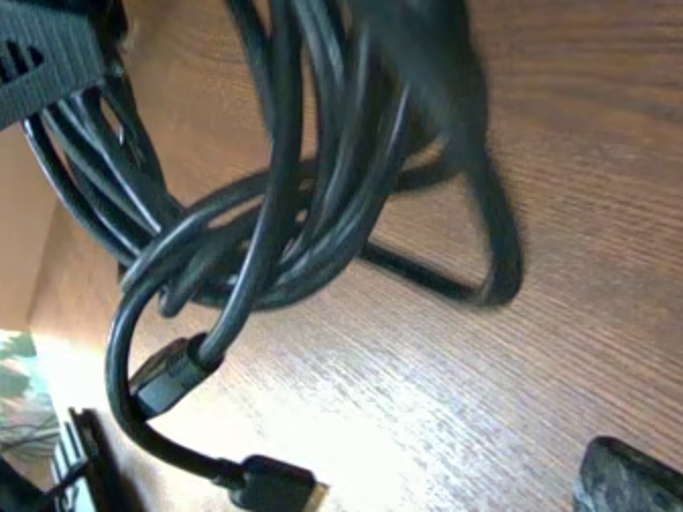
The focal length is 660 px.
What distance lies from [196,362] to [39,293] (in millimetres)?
769

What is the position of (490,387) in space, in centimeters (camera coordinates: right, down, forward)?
(5.1, 4.5, 24.0)

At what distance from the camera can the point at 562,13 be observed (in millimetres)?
242

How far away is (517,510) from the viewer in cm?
22.3

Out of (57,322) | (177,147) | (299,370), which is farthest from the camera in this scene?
(57,322)

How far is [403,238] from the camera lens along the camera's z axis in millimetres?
289

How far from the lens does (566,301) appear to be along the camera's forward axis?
222 millimetres

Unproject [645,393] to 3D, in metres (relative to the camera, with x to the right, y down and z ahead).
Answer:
(0.084, 0.038, 0.198)

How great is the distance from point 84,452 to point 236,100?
302 mm

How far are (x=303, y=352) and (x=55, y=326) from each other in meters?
0.51

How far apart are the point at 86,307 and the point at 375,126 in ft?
1.93

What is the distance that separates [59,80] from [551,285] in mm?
164

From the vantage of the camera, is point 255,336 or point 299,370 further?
point 255,336

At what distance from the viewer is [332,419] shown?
305 mm

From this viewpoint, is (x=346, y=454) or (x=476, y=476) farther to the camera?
(x=346, y=454)

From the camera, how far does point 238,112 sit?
1.458ft

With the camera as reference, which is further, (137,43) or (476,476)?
(137,43)

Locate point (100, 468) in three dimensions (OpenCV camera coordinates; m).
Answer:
(-0.186, 0.164, 0.495)

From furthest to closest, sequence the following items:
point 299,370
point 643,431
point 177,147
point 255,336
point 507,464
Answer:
point 177,147 → point 255,336 → point 299,370 → point 507,464 → point 643,431

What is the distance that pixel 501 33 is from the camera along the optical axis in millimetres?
265

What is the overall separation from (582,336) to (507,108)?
0.296 ft

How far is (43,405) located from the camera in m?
2.44

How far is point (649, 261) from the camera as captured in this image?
20.3cm
